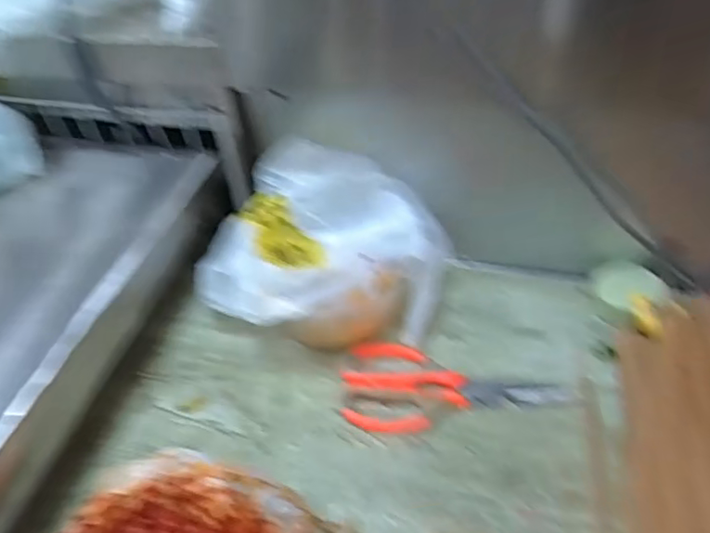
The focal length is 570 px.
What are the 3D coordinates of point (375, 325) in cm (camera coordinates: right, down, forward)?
(1.8, 5.5, 53.1)

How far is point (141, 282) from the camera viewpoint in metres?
0.510

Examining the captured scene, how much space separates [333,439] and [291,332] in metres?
0.119

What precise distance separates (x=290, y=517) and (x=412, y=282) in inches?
9.20

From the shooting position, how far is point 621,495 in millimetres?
445

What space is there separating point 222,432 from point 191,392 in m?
0.055

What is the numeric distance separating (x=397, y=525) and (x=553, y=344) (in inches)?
9.06

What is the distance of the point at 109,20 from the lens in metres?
0.555

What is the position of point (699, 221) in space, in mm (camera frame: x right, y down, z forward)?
(330, -43, 561)

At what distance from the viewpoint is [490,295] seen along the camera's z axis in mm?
594

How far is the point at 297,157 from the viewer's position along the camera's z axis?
57.2 cm

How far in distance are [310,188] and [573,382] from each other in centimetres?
30.8

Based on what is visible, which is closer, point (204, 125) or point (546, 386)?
point (546, 386)

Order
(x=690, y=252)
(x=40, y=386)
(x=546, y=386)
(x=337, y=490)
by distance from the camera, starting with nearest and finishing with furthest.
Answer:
(x=40, y=386), (x=337, y=490), (x=546, y=386), (x=690, y=252)

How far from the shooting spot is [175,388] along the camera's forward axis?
1.742ft

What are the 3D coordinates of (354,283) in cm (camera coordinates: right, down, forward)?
(-0.2, 1.6, 52.7)

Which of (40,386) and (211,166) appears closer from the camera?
(40,386)

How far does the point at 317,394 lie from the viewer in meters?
0.516

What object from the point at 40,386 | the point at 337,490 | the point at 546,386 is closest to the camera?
the point at 40,386

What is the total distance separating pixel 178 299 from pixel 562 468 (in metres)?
0.395

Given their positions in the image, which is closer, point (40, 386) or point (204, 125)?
point (40, 386)

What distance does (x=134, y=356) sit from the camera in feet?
1.811

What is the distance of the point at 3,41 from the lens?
0.547m
